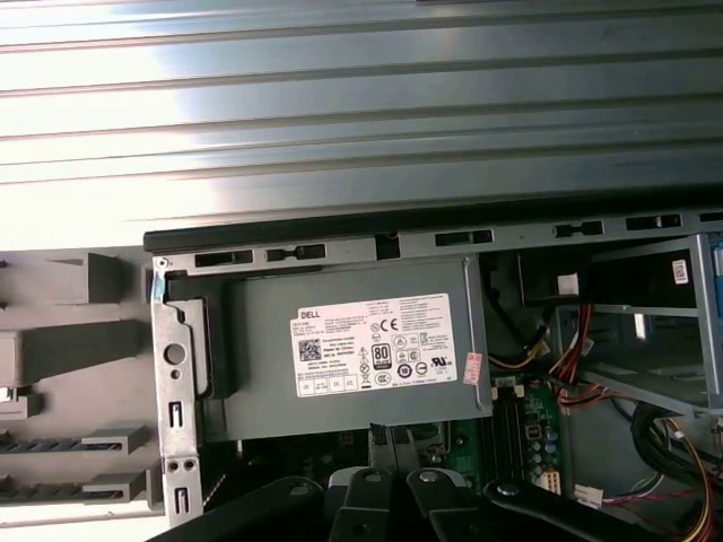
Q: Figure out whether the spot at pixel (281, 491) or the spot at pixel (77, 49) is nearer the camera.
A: The spot at pixel (281, 491).
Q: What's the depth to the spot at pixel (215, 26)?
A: 38.3 cm.
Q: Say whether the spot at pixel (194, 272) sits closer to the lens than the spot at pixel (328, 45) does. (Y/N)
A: Y.
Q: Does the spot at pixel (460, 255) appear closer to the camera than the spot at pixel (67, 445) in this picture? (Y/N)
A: Y.
